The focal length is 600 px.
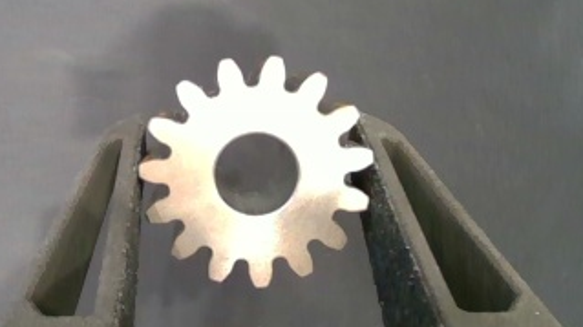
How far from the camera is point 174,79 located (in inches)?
6.90

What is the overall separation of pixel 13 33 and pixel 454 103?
0.440 ft

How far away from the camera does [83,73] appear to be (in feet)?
0.560

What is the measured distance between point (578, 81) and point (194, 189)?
0.142 meters

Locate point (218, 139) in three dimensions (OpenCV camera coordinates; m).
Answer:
(-0.013, -0.004, 0.099)

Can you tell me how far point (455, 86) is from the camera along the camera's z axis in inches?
7.45

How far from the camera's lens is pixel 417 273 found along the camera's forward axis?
3.35 inches

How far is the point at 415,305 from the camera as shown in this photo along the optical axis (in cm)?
8.6

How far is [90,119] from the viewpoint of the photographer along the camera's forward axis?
6.82 inches

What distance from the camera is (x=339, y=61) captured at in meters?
0.182

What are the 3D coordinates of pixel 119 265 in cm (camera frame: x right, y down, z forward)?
(-2.4, 1.4, 7.9)

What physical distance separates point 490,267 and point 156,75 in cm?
11.7

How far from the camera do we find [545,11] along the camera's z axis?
0.190 m

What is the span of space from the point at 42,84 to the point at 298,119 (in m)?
0.103

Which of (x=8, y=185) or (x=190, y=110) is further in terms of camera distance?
(x=8, y=185)

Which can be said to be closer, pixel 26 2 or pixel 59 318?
pixel 59 318

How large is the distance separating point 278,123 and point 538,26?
12.1 centimetres

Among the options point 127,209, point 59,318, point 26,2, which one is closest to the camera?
point 59,318

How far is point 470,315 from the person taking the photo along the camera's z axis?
0.079 meters

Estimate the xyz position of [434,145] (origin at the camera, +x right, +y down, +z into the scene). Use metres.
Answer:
(0.042, -0.006, 0.191)

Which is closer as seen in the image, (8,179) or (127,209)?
(127,209)

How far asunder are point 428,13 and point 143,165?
0.115 metres

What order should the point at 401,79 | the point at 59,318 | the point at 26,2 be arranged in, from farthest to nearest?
the point at 401,79, the point at 26,2, the point at 59,318
